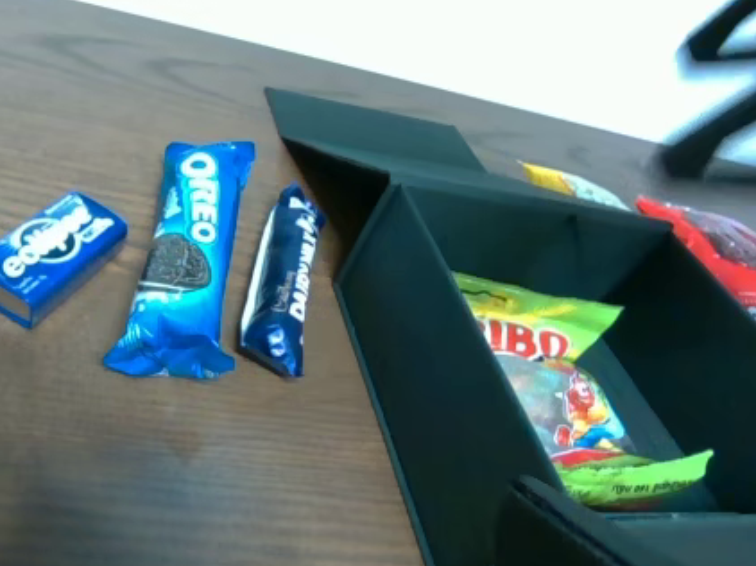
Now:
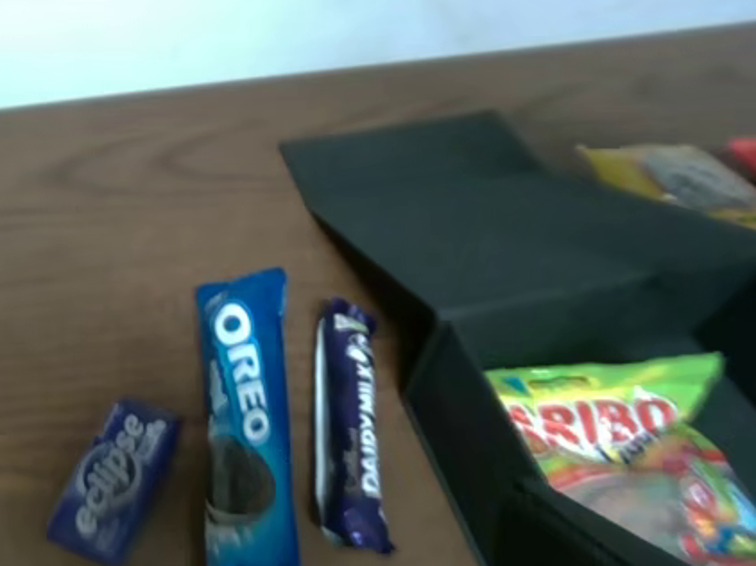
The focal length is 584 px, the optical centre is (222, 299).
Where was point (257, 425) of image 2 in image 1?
[204, 233]
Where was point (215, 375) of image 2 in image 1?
[173, 195]
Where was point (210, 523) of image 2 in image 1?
[140, 293]
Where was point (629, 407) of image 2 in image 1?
[534, 333]
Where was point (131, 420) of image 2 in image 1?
[81, 210]
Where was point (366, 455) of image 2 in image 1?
[298, 291]
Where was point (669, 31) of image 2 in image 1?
[600, 127]
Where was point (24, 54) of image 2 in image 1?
out of view
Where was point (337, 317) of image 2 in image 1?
[292, 200]
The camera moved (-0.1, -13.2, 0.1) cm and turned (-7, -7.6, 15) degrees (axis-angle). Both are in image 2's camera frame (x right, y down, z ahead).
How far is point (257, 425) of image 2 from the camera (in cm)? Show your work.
In image 1: (204, 233)
Lens distortion: small
With the camera's turn undone = (204, 233) rotated by (7, 7.6, -15) degrees = (255, 157)
Disparity in y = 157 - 425 = -268 px
Pixels from centre = 157 - 299 = -142 px
Depth = (focal length · move down - pixels from centre · move ahead) / disparity = (584 · (-13.2) - (-142) · 0.1) / (-268) = (-7708.8 - (-14.2)) / (-268) = -7694.6 / (-268) = 28.7 cm
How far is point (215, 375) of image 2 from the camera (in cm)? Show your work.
In image 1: (173, 195)
Lens distortion: small
With the camera's turn undone = (173, 195) rotated by (7, 7.6, -15) degrees = (214, 128)
Disparity in y = 128 - 375 = -247 px
Pixels from centre = 128 - 299 = -171 px
Depth = (focal length · move down - pixels from centre · move ahead) / disparity = (584 · (-13.2) - (-171) · 0.1) / (-247) = (-7708.8 - (-17.1)) / (-247) = -7691.7 / (-247) = 31.1 cm
